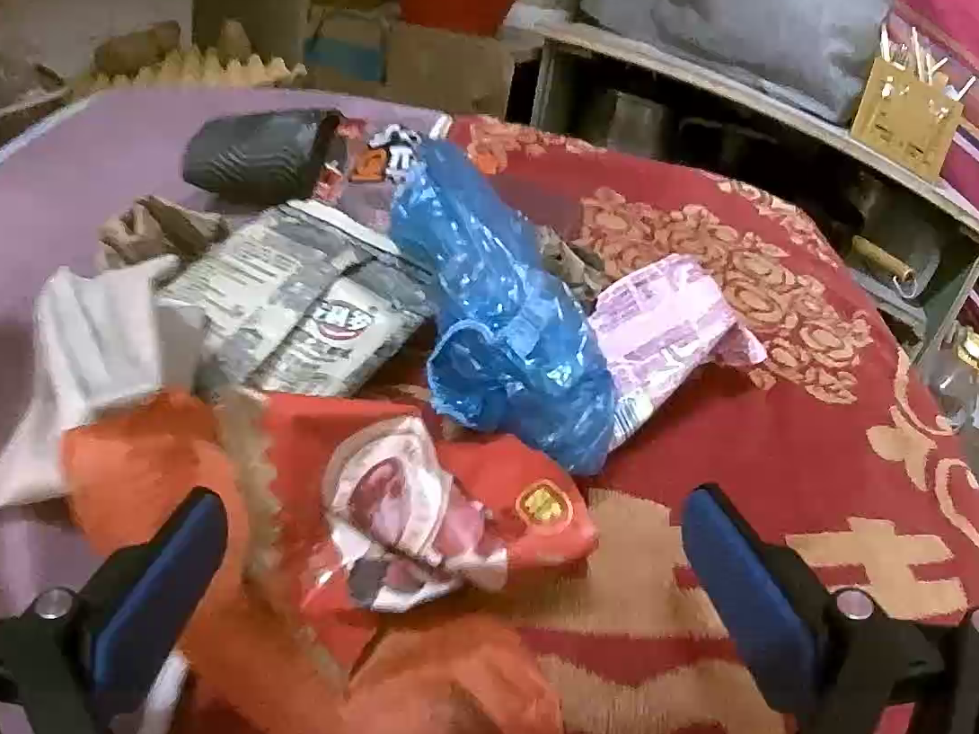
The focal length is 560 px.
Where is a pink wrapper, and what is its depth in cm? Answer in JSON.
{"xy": [665, 317], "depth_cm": 18.6}
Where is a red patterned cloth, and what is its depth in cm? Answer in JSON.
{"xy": [831, 447], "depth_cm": 20.4}
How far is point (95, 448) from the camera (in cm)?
11.3
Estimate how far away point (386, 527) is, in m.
0.12
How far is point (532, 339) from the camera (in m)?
0.14
